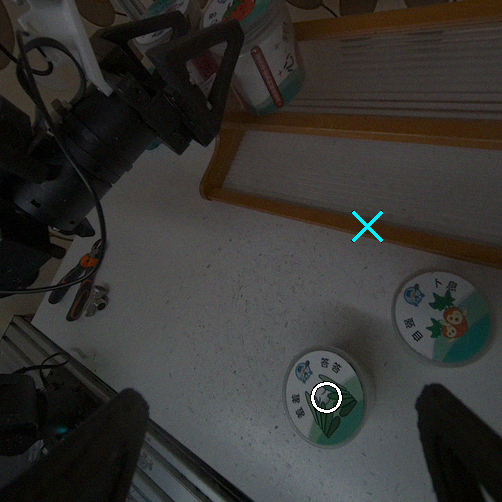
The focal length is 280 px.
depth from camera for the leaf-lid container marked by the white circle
26.5cm.
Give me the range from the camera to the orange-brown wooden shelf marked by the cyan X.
38.7cm.
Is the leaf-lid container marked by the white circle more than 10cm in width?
No.
